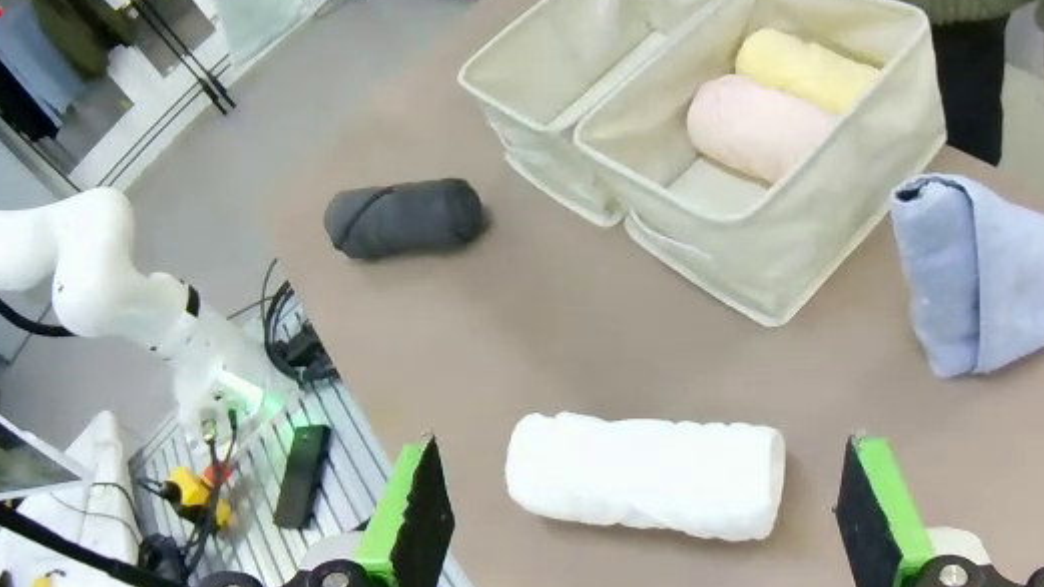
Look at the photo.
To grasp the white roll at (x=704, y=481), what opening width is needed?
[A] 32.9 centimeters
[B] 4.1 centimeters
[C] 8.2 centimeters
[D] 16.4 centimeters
C
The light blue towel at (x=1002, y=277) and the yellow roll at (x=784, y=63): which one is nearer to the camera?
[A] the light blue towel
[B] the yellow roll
A
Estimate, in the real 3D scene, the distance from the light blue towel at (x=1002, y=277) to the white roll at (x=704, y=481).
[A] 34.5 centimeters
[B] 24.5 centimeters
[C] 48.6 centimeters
B
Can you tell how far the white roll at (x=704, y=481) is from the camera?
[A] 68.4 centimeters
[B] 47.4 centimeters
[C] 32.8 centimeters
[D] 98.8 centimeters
B
